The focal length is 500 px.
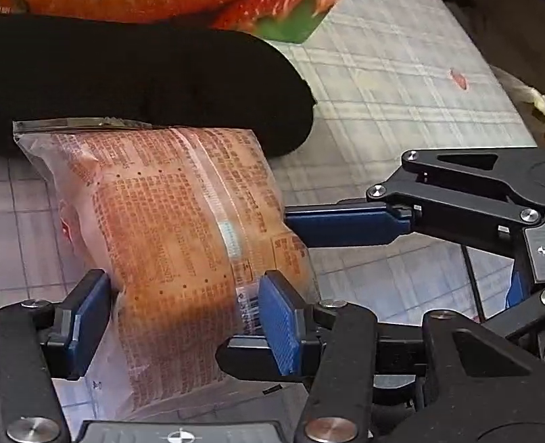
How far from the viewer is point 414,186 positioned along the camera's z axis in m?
0.205

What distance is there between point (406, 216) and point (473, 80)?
0.387 meters

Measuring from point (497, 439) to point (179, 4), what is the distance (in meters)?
0.272

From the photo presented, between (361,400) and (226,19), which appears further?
(226,19)

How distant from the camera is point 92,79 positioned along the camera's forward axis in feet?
0.725

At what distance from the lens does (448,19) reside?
56.6cm

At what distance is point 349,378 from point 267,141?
8.37 inches

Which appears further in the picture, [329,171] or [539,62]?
[539,62]

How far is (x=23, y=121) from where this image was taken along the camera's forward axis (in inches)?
7.70

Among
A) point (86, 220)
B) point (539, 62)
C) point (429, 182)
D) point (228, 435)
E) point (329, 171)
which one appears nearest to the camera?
point (228, 435)

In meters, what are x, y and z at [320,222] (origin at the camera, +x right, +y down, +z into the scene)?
(0.019, 0.000, 0.198)

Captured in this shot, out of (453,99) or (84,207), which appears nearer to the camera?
(84,207)

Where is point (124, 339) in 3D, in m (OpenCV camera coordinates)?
(-0.044, 0.036, 0.145)

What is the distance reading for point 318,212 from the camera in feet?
0.651

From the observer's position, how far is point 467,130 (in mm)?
445

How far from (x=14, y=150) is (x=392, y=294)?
0.725ft

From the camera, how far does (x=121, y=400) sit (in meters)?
0.154

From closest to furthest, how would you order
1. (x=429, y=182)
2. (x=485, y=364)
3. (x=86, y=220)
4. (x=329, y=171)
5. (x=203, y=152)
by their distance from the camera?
1. (x=485, y=364)
2. (x=86, y=220)
3. (x=203, y=152)
4. (x=429, y=182)
5. (x=329, y=171)

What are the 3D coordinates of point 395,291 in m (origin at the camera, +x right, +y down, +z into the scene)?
(0.075, 0.043, 0.299)

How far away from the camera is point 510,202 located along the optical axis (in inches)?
7.45

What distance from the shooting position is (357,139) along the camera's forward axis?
344 millimetres

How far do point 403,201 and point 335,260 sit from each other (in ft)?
0.291

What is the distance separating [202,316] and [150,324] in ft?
0.056
